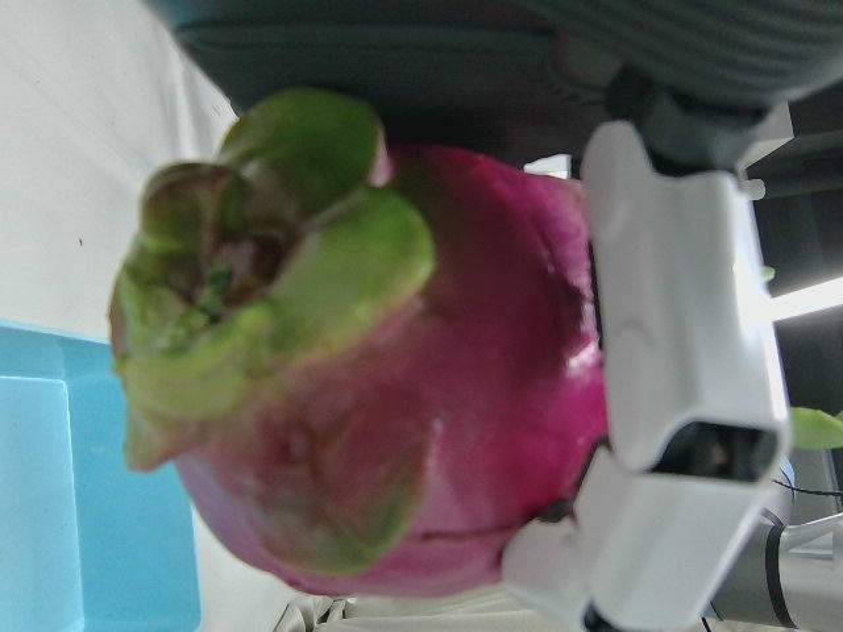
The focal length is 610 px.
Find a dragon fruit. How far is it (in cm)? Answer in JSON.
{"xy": [356, 329], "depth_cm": 8.2}
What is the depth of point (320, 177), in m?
0.09
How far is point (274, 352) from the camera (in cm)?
8.2
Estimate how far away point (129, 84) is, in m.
0.79
